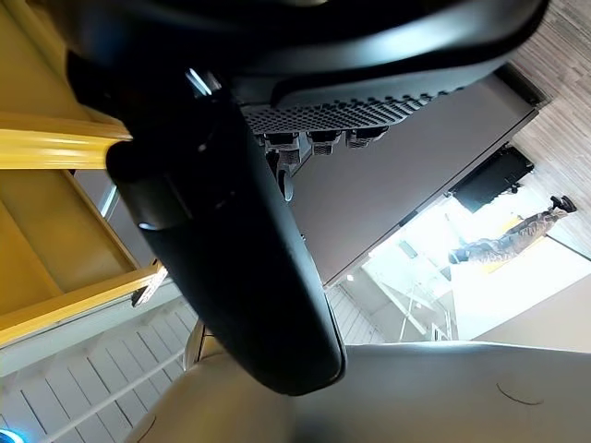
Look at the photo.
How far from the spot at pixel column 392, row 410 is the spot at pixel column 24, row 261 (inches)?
24.3
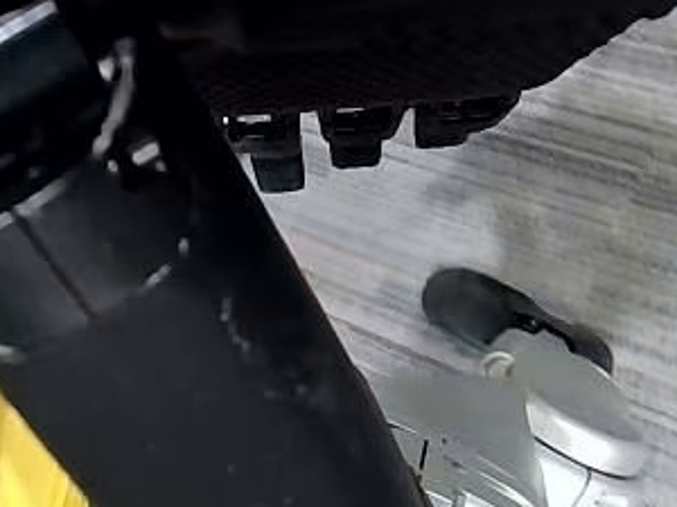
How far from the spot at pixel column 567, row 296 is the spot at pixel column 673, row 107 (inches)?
6.9
